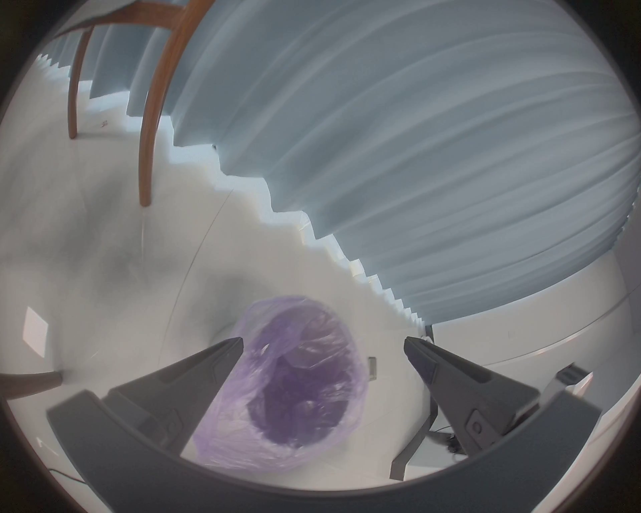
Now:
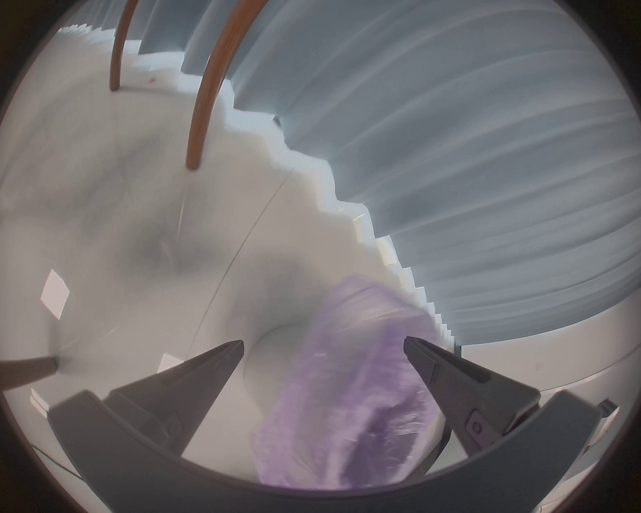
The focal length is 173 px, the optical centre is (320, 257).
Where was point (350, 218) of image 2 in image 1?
[292, 224]
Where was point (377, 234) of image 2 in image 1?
[317, 236]
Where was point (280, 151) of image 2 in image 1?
[218, 177]
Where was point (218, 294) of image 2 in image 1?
[177, 305]
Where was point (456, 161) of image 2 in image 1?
[377, 162]
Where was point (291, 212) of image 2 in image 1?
[233, 229]
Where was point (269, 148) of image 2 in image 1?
[210, 174]
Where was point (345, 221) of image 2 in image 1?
[288, 228]
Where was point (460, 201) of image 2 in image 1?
[385, 197]
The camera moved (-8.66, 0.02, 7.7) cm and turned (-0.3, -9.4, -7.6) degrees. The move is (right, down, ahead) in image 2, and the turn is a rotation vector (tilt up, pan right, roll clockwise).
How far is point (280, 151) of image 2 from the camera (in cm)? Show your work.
Same point in image 1: (218, 177)
Lens distortion: too large to triangulate
Estimated depth ≈ 42.8 cm
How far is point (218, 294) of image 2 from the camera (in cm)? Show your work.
Same point in image 1: (177, 305)
Lens distortion: too large to triangulate
Estimated depth ≈ 25.7 cm
